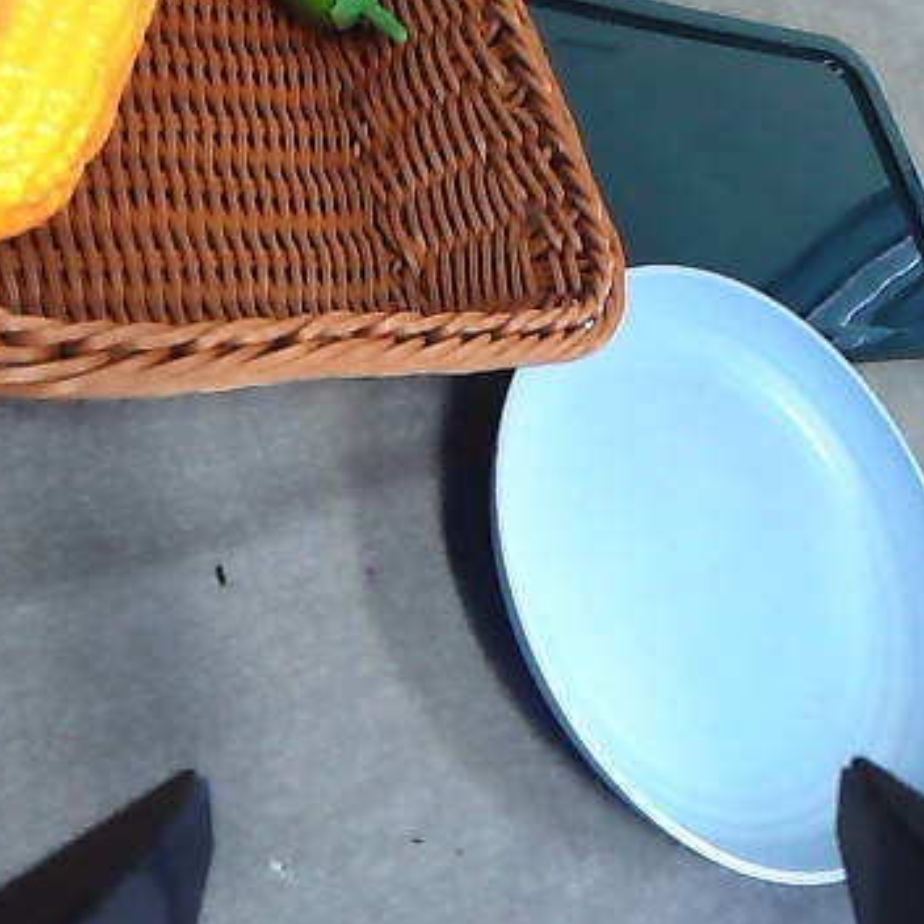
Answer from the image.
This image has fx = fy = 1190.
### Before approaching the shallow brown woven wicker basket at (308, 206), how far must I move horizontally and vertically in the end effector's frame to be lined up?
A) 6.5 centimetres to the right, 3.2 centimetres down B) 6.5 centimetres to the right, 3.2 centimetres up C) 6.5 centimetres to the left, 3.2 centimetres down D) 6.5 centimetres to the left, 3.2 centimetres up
D

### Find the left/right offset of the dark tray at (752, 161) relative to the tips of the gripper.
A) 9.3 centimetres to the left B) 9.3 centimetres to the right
B

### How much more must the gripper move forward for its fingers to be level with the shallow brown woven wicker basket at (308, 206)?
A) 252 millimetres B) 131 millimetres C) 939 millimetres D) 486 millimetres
A

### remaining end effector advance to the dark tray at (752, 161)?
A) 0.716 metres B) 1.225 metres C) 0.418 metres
C

